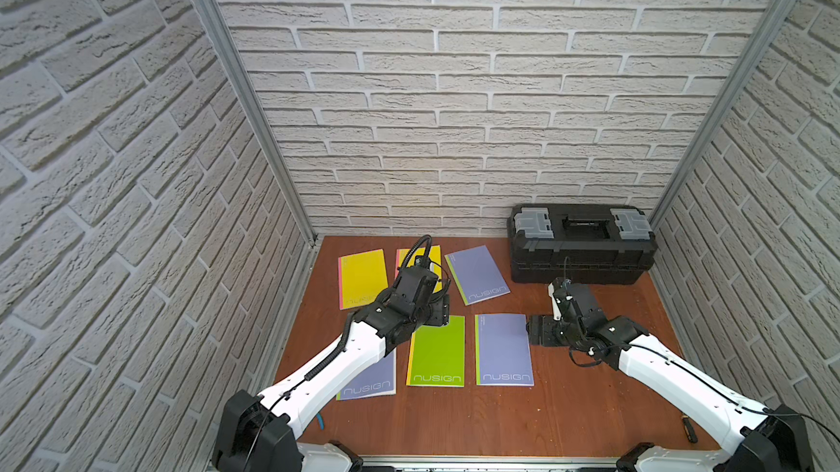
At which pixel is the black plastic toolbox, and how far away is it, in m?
(599, 244), 0.981 m
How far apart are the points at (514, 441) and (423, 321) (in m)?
0.385
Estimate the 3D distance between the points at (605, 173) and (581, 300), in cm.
61.7
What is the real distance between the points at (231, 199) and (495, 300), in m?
0.745
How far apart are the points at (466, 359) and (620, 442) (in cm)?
41.4
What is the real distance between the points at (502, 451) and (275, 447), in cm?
55.6
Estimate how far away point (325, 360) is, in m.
0.491
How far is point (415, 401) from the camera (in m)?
0.875
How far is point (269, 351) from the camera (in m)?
1.011
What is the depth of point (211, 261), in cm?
77.2
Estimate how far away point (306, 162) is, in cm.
104.5
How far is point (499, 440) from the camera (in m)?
0.820
